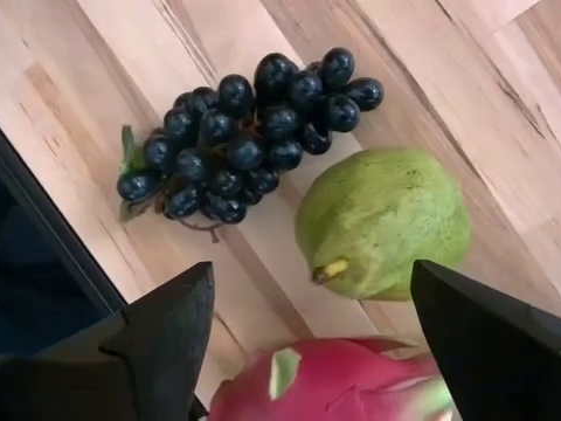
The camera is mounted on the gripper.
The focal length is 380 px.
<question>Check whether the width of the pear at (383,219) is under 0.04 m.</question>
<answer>no</answer>
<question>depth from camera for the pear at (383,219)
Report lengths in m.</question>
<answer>0.148</answer>
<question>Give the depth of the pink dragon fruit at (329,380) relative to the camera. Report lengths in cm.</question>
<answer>17.4</answer>
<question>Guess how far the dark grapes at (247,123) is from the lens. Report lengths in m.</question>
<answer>0.189</answer>
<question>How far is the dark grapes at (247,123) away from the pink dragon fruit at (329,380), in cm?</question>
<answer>12.9</answer>
